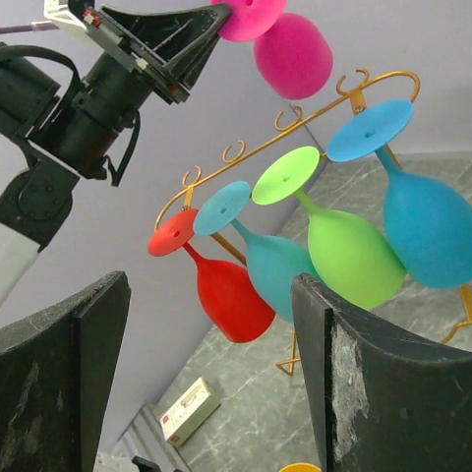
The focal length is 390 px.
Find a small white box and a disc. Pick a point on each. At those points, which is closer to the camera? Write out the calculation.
Small white box: at (194, 407), depth ≈ 67.6 cm
Disc: at (378, 125), depth ≈ 32.1 cm
Depths: 32.1 < 67.6
Closer to the camera: disc
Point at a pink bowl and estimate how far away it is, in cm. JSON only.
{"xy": [292, 53], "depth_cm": 39.4}
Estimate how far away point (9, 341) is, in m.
0.080
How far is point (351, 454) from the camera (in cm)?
8.1
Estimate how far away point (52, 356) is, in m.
0.084
